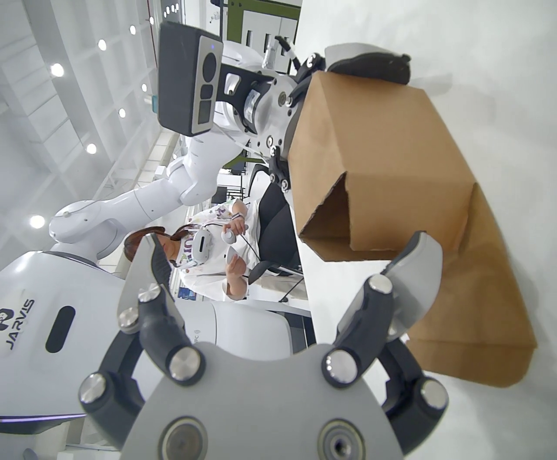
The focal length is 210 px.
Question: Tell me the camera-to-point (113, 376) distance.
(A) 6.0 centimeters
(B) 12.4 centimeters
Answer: A

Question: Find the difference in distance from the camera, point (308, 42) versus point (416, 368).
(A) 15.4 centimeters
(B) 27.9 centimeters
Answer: B

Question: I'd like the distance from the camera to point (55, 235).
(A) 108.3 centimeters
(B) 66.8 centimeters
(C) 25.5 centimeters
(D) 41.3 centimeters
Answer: D

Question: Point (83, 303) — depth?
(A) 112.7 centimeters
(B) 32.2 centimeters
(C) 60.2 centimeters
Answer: B

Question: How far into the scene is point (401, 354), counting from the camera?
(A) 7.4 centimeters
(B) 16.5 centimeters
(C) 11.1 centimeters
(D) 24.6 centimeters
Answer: A

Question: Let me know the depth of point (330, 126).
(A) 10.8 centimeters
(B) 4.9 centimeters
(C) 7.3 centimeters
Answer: A

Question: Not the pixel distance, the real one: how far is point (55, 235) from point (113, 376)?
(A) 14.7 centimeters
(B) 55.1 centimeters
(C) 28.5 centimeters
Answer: B

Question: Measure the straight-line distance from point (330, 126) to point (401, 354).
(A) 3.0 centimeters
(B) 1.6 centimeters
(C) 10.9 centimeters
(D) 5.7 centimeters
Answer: C

